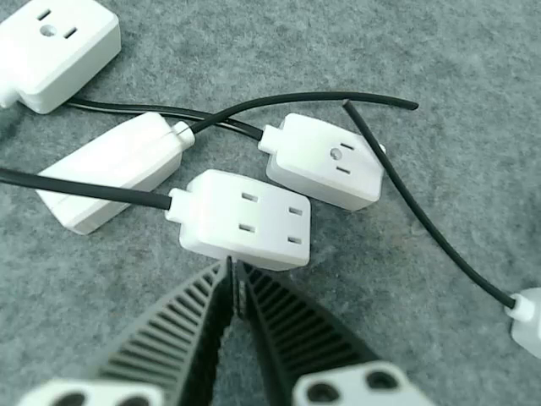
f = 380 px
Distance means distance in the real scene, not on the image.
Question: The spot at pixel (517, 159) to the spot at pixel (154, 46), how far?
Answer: 21.1 cm

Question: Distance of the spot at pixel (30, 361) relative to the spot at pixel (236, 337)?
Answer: 7.4 cm

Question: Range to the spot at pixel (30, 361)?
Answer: 13.7 cm

